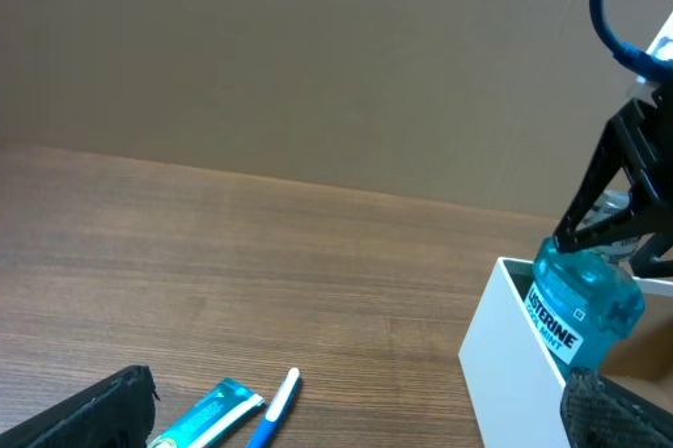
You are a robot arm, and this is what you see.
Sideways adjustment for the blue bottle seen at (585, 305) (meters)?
right by 0.133 m
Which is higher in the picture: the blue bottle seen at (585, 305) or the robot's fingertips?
the blue bottle seen at (585, 305)
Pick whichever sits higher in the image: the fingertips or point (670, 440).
the fingertips
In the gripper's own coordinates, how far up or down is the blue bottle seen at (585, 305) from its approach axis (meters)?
down by 0.074 m
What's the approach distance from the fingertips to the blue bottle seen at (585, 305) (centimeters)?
13.6 cm
